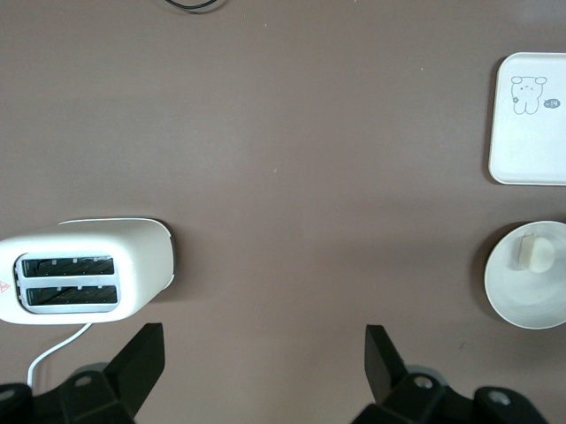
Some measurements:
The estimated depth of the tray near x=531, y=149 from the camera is 60 cm.
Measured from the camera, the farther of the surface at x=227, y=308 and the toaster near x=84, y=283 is the surface at x=227, y=308.
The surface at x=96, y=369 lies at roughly 11 cm from the camera.
